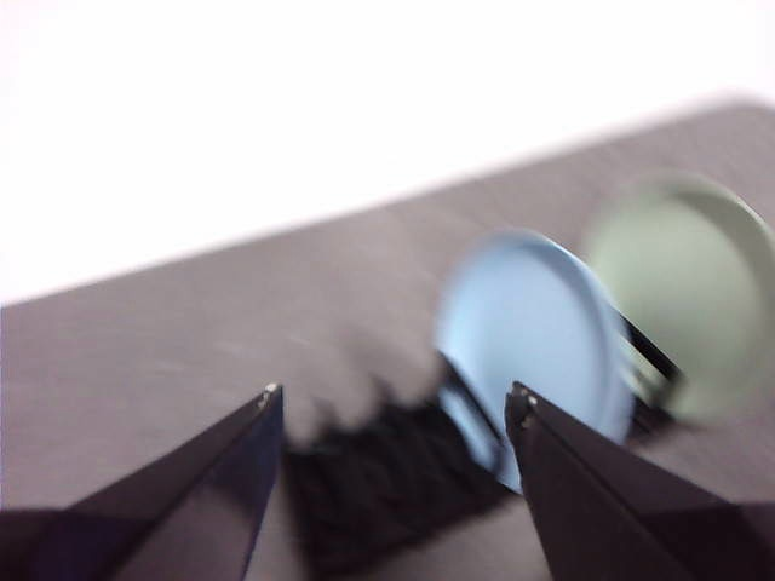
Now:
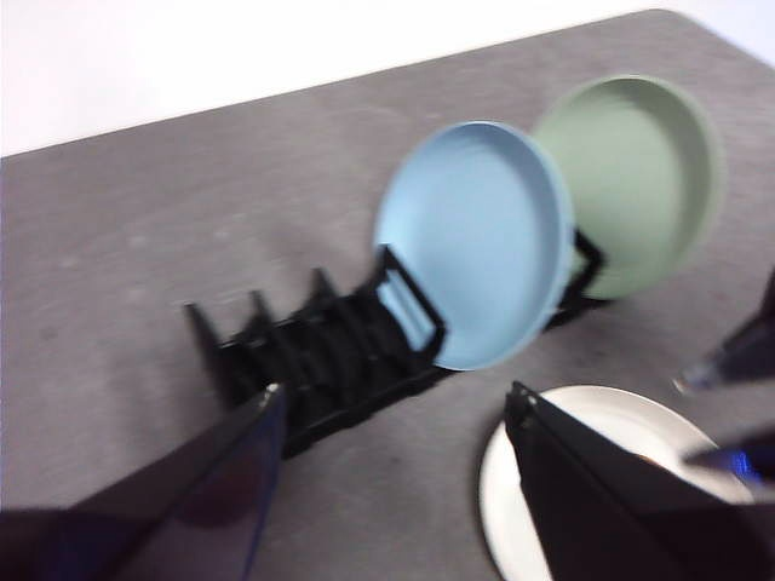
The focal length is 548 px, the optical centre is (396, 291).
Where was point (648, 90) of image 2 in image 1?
[702, 194]
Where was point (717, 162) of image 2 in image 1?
out of view
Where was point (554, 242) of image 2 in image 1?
[605, 353]
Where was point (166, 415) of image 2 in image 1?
hidden
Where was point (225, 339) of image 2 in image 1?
[299, 446]
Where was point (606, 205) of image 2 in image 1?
[673, 307]
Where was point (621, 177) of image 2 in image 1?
[686, 279]
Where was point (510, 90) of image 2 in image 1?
[578, 192]
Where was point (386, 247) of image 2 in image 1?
[446, 357]
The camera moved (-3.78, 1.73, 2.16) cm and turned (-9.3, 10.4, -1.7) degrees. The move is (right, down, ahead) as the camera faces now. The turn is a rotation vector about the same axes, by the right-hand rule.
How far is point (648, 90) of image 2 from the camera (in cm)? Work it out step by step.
In image 1: (702, 194)
Lens distortion: small
Without the rotation = (702, 194) rotated by (9.3, -10.4, 1.7) degrees = (595, 118)
Shift in x = 595 − 648 = -53 px
Pixels from centre = 595 − 396 = 199 px
Depth = (focal length × move right − pixels from centre × move ahead) ÷ shift = (548 × (-3.78) − 199 × 2.16) ÷ (-53) = (-2071.44 − 429.84) ÷ (-53) = -2501.28 ÷ (-53) = 47.2 cm
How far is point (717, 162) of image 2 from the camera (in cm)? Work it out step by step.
In image 1: out of view, so can't triangulate
Depth by eye ≈ 44.3 cm
